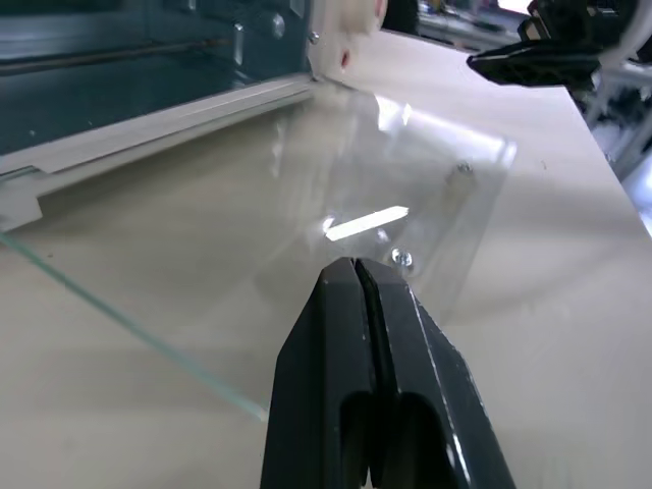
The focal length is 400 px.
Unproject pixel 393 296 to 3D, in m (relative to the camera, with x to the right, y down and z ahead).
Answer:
(0.012, 0.009, 0.074)

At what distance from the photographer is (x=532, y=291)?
0.212m

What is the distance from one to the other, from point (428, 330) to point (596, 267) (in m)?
0.224

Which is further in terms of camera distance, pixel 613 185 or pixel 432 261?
pixel 613 185

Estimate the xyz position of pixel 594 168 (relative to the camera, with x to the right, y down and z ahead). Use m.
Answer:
(0.245, -0.071, 0.362)

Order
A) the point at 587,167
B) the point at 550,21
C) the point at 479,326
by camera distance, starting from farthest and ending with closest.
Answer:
the point at 587,167
the point at 550,21
the point at 479,326

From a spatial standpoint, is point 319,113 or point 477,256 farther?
point 319,113

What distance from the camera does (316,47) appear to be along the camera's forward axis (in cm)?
33.8

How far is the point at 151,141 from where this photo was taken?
206mm

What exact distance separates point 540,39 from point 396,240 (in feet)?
0.596

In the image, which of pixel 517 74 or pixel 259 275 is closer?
pixel 259 275

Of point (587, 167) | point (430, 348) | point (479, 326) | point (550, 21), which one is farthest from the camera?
point (587, 167)

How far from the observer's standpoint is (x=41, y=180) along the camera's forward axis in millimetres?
165

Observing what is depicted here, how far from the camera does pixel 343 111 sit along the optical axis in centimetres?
36.1

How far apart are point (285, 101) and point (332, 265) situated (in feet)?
0.878

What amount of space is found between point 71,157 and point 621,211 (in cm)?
36.7

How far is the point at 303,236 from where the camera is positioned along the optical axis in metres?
0.216

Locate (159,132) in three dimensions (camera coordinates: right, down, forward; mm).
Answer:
(-88, -60, 212)

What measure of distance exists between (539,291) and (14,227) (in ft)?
0.821

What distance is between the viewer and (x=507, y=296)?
20.5cm

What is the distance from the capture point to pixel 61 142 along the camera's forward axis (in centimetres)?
18.3

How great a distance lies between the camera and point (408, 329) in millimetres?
67

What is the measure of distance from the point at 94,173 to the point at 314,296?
0.508ft
